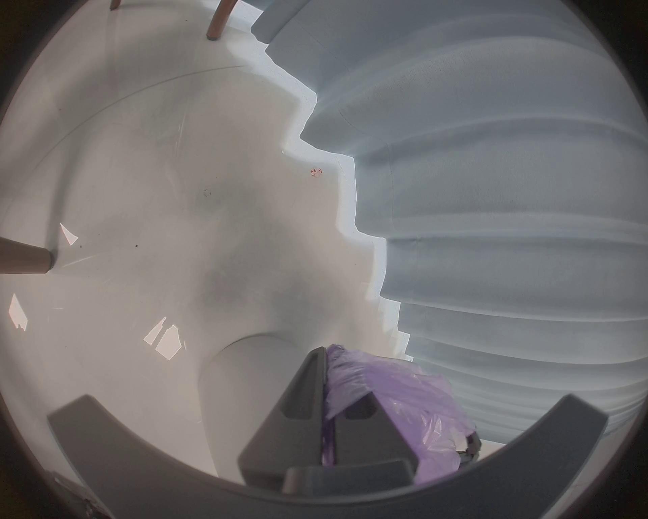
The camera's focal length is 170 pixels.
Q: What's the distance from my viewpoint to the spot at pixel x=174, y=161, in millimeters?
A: Approximately 157 mm.
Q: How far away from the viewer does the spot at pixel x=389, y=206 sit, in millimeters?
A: I'd estimate 296 mm.
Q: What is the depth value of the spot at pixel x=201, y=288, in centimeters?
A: Depth: 19.6 cm.
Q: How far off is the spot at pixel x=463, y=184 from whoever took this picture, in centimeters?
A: I'd estimate 20.5 cm.
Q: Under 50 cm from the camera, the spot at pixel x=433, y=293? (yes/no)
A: Yes
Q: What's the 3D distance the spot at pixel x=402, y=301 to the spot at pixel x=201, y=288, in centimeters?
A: About 41.1 cm, straight-line.
